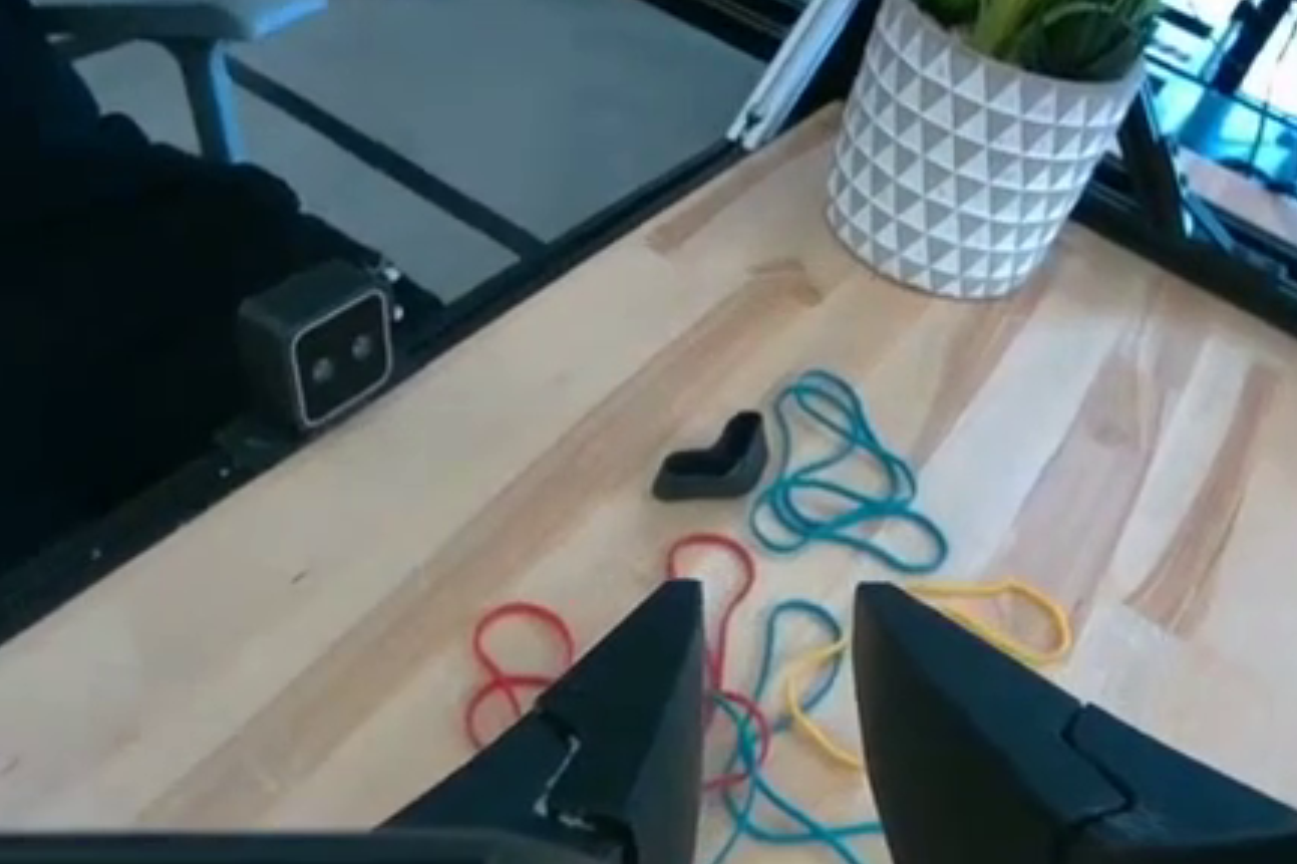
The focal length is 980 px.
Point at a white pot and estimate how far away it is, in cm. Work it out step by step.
Pixel: (970, 146)
Edges: (847, 115), (1078, 192)
Apparent size = sqrt((1078 - 847)^2 + (192 - 115)^2) = 243 px
True size: about 12.1 cm
Distance = focal length * true size / apparent size = 980 * 12.1 / 243 = 48.8 cm
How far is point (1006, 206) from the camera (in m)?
0.474
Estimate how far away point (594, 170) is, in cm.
204.3
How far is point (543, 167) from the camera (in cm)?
200.9
